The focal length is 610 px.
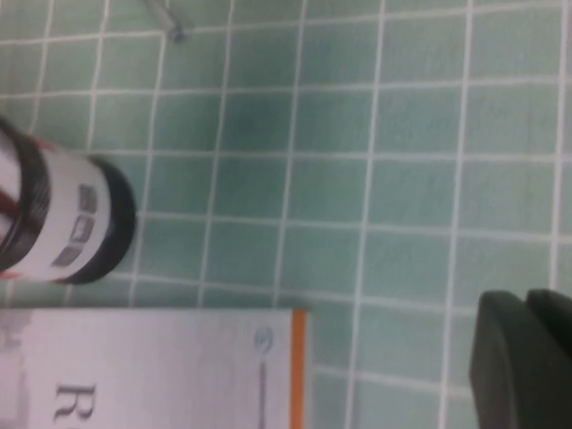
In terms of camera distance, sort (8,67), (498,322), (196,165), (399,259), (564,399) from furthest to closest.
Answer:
(8,67), (196,165), (399,259), (498,322), (564,399)

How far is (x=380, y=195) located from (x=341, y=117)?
0.175ft

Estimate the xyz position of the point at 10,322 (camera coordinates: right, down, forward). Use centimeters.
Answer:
(-18.2, 7.2, 40.3)

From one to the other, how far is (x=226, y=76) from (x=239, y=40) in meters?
0.024

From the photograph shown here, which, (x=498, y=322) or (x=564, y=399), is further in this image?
(x=498, y=322)

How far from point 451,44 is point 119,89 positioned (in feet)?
0.718

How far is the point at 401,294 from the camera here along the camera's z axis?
330 mm

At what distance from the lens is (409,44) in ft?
1.159

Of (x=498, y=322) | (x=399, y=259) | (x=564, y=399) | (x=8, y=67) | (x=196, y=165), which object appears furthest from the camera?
(x=8, y=67)

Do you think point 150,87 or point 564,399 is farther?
point 150,87

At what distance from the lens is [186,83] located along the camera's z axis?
0.401m

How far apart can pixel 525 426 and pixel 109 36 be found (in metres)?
0.416

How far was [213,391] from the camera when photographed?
344 millimetres

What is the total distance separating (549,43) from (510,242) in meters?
0.107

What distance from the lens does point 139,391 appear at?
36.1cm

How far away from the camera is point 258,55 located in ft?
1.266

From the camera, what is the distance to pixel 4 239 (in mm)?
300

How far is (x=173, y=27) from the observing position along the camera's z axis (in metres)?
0.412

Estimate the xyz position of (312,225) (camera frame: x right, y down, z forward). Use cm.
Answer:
(1.5, 0.6, 35.4)

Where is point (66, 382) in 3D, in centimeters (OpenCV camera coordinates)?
(-13.7, 10.4, 37.8)

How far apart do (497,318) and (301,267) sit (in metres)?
0.251

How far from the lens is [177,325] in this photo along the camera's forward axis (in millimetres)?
361

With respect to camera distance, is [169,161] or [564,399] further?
[169,161]
